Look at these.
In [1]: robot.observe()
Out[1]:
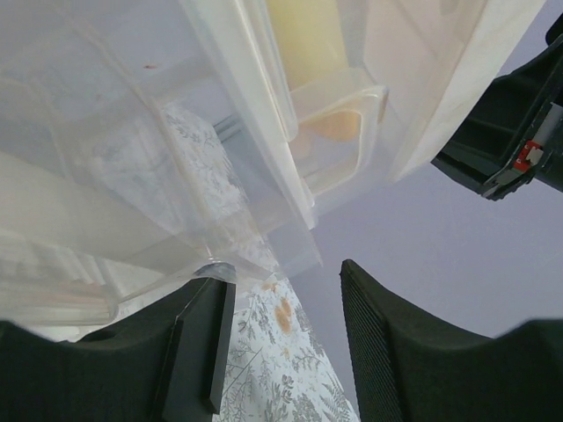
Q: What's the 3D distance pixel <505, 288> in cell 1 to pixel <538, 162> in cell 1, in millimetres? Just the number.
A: 484
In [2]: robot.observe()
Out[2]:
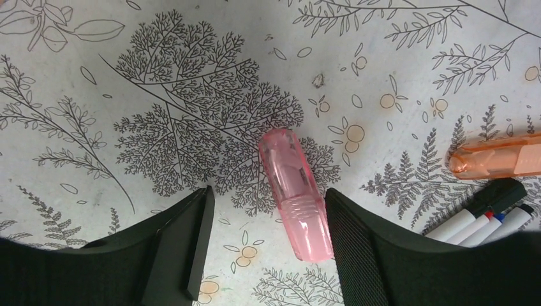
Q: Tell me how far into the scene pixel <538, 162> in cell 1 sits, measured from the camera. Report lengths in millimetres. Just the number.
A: 210
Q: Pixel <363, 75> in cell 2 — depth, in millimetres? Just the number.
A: 142
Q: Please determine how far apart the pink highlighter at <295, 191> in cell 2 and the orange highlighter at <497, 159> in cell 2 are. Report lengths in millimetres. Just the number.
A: 121
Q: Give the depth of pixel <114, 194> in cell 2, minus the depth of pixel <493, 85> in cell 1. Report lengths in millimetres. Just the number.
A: -93
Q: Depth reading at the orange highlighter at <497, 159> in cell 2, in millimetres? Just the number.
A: 159
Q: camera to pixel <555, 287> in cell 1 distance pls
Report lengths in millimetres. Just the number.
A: 590
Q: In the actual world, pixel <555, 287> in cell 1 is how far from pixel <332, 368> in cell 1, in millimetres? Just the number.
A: 383
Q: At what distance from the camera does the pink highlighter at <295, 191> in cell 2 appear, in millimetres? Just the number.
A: 149
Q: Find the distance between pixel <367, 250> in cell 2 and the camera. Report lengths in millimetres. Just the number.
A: 86
